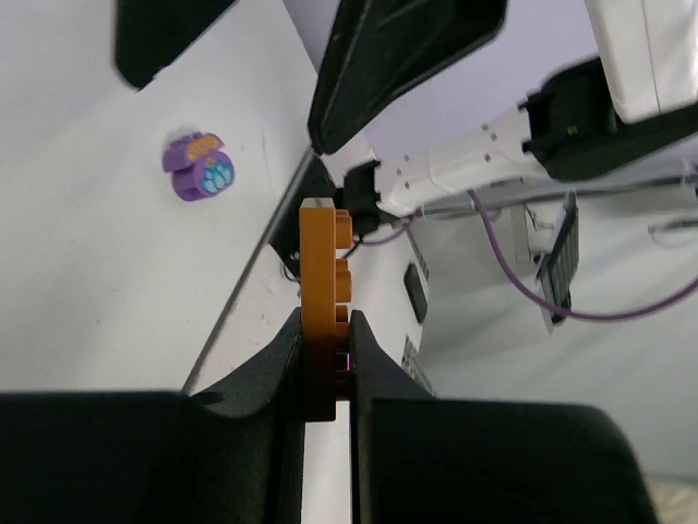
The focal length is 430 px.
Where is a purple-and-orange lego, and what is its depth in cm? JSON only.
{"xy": [202, 169], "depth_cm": 41.8}
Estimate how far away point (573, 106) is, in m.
0.37
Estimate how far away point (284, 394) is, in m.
0.08
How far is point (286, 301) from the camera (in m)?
0.57
